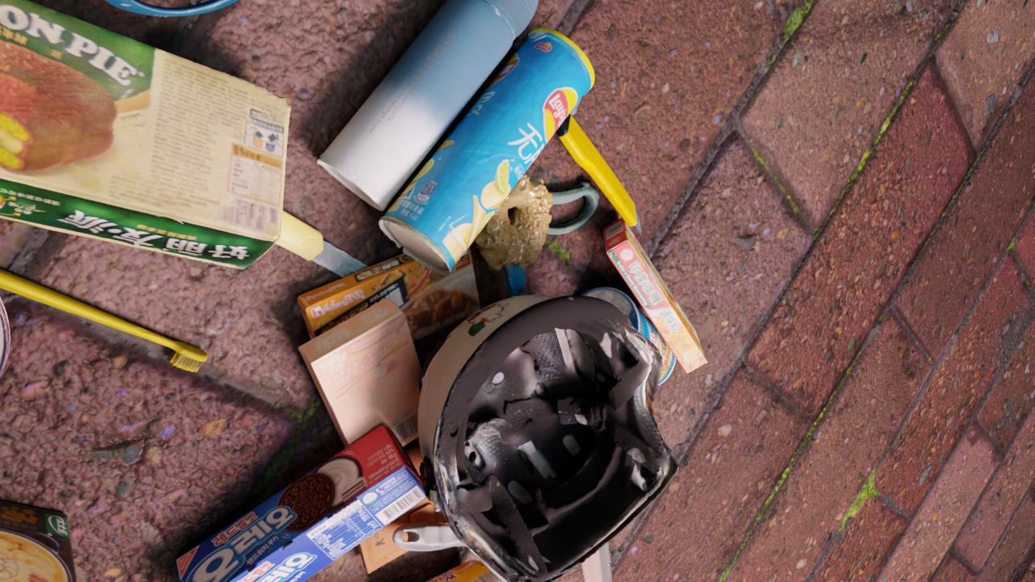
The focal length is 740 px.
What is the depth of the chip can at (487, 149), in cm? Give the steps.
Edge pixels: (574, 43), (406, 254)
Actual span across the view ≈ 22.0 cm
Span in pixels = √((574 − 406)² + (254 − 43)²) = 270 px
Distance from the camera = focal length × actual span / span in pixels = 740 × 22.0 / 270 = 60.3 cm
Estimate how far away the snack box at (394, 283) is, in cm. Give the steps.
Edge pixels: (297, 297), (478, 296)
Actual span across the view ≈ 15.7 cm
Span in pixels = √((478 − 297)² + (297 − 296)²) = 181 px
Distance from the camera = focal length × actual span / span in pixels = 740 × 15.7 / 181 = 64.2 cm
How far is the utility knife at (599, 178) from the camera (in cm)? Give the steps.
Edge pixels: (563, 123), (636, 225)
Actual span across the view ≈ 12.1 cm
Span in pixels = √((636 − 563)² + (225 − 123)²) = 125 px
Distance from the camera = focal length × actual span / span in pixels = 740 × 12.1 / 125 = 71.6 cm
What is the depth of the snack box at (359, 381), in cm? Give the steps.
Edge pixels: (346, 320), (406, 444)
Actual span across the view ≈ 11.9 cm
Span in pixels = √((406 − 346)² + (444 − 320)²) = 138 px
Distance from the camera = focal length × actual span / span in pixels = 740 × 11.9 / 138 = 63.8 cm
